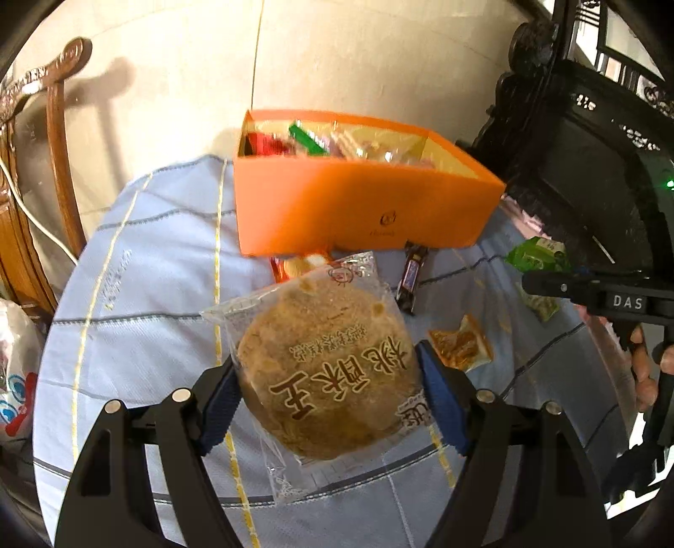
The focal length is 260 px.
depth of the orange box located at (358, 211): 26.1 centimeters
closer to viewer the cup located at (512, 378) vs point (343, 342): Not in frame
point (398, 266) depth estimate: 30.5 centimeters
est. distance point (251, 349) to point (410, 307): 20.3 centimeters
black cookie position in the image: Black cookie not visible
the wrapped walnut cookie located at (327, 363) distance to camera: 9.1 centimeters
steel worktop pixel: Not in frame
